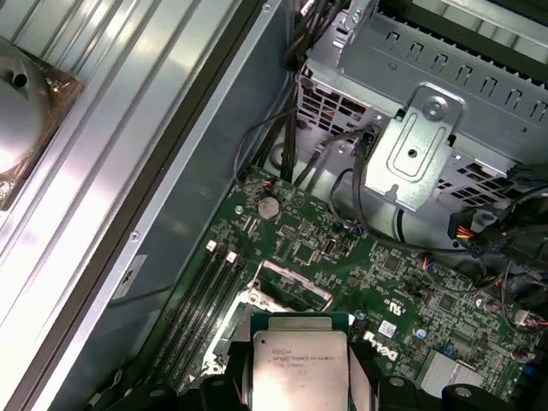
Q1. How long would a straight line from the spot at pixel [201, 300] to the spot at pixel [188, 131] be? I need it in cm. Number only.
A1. 18.5

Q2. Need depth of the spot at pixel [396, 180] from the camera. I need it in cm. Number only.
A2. 23.4

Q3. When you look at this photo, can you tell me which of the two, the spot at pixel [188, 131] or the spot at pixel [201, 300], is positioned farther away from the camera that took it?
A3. spot at pixel [201, 300]

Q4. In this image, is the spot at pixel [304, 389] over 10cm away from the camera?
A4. Yes

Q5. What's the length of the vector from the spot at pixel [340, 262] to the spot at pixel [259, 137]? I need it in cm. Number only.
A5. 14.1

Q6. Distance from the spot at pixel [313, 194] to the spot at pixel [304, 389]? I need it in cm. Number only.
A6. 20.5

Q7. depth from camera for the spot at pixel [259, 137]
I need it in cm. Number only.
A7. 32.9

